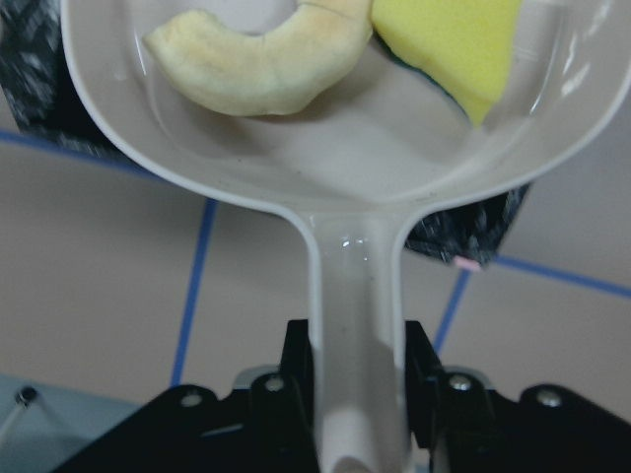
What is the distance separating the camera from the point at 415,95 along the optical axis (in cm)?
21.3

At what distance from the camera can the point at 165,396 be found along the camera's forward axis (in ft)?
0.33

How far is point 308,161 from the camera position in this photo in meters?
0.21

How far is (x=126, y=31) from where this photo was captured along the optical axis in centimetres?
19.9

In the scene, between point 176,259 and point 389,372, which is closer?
point 389,372

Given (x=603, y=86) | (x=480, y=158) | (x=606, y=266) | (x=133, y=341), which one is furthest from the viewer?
(x=133, y=341)

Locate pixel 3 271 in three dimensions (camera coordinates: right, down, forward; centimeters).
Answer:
(-29.6, 3.4, 42.5)

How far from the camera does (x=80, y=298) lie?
0.43 metres

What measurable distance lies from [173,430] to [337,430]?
0.05 metres

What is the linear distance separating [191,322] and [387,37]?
1.050ft

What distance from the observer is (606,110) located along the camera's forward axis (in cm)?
16.0

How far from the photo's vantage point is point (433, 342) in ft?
1.41

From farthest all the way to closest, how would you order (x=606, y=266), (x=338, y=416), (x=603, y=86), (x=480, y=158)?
1. (x=606, y=266)
2. (x=480, y=158)
3. (x=603, y=86)
4. (x=338, y=416)

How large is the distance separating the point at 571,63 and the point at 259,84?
132 mm

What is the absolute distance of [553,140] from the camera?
0.17m

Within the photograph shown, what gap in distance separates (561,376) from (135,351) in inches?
15.95

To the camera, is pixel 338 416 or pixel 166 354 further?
pixel 166 354

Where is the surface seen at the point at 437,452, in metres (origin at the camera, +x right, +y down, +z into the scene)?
(0.023, 0.045, 0.094)

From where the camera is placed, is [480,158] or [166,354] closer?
[480,158]

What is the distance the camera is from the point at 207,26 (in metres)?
0.20

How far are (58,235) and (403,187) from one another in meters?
0.35

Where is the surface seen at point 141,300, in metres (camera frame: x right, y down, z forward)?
(-0.169, 0.061, 0.429)

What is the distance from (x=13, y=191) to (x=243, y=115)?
31.7cm
